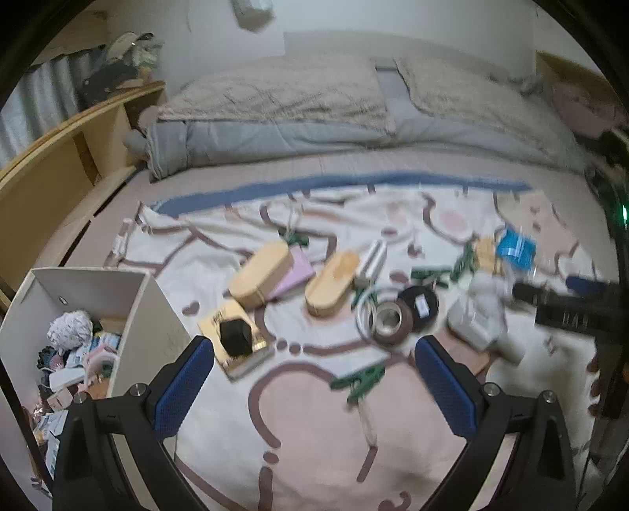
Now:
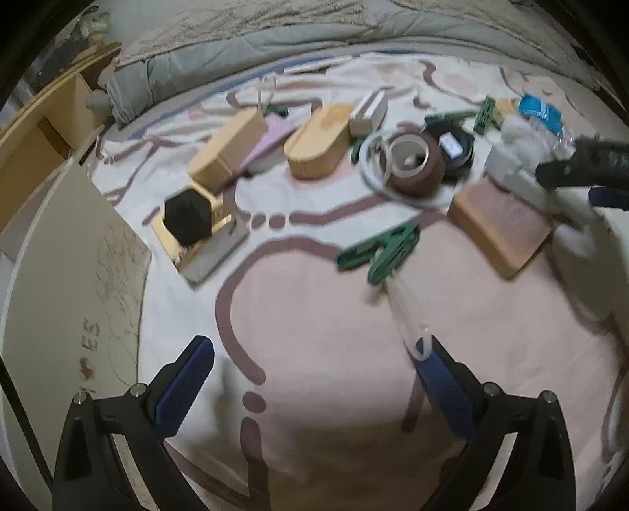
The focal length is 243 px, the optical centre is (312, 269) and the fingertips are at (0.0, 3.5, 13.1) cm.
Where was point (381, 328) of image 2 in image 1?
[352, 425]
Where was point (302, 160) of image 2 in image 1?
[317, 307]
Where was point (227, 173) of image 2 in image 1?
[260, 300]
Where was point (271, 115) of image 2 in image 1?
[296, 246]
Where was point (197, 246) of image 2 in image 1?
[241, 359]
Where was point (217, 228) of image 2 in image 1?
[256, 348]
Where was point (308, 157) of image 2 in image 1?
[321, 305]
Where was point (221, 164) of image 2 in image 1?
[258, 294]
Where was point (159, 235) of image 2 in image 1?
[207, 338]
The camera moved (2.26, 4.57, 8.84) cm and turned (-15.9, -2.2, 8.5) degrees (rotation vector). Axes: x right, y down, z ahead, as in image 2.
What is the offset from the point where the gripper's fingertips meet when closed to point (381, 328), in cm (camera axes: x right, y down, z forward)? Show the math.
Same point in image 1: (352, 425)
Lens distortion: too large to triangulate
Estimated depth ≈ 11.6 cm
Right of the camera ≈ 3.5 cm
Down from the camera ≈ 2.9 cm
From the fingertips = (right, down, depth) − fingertips = (3.5, 2.9, 11.6) − (0.0, 3.5, 13.1) = (3.5, -0.6, -1.5) cm
Is that point where the fingertips would close? maybe
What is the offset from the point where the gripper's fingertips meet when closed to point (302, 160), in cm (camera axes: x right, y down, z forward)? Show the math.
Same point in image 1: (317, 307)
Lens distortion: too large to triangulate
Estimated depth ≈ 16.2 cm
Right of the camera ≈ -0.7 cm
Down from the camera ≈ -7.9 cm
From the fingertips = (right, down, depth) − fingertips = (-0.7, -7.9, 16.2) − (0.0, 3.5, 13.1) = (-0.7, -11.4, 3.1) cm
Is that point where the fingertips would close? no
